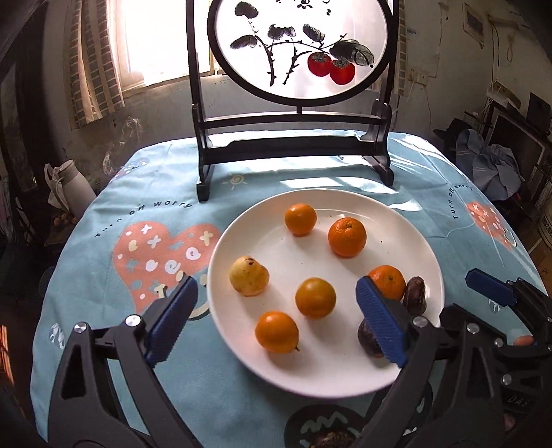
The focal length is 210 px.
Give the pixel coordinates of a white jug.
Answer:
(74, 185)

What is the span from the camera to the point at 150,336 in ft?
0.198

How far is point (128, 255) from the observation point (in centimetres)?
22.5

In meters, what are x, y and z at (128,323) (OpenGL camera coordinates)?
(-0.058, -0.042, -0.061)

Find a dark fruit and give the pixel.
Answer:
(331,441)

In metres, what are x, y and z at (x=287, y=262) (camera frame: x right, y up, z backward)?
(0.013, -0.050, -0.239)

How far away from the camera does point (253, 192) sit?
329 mm

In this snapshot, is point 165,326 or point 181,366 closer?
point 165,326

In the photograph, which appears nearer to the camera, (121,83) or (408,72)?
(121,83)

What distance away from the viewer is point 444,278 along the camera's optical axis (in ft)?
0.680

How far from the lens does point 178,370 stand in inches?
5.68

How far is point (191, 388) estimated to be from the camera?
0.437 ft

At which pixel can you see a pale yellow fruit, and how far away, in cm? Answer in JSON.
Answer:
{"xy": [248, 275], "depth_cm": 19.0}

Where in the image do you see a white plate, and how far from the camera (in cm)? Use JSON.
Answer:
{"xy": [283, 254], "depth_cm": 24.8}

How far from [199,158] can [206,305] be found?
0.235 m

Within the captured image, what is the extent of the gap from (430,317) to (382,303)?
0.466 ft

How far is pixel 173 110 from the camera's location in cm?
80.6

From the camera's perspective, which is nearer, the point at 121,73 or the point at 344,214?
the point at 344,214

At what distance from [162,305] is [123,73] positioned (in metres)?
1.142

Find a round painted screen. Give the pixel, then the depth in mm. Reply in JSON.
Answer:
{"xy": [296, 144], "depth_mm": 371}

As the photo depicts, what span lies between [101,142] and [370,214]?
1252 mm

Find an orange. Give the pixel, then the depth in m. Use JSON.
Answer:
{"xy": [277, 332], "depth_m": 0.152}

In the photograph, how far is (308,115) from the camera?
33.3 cm
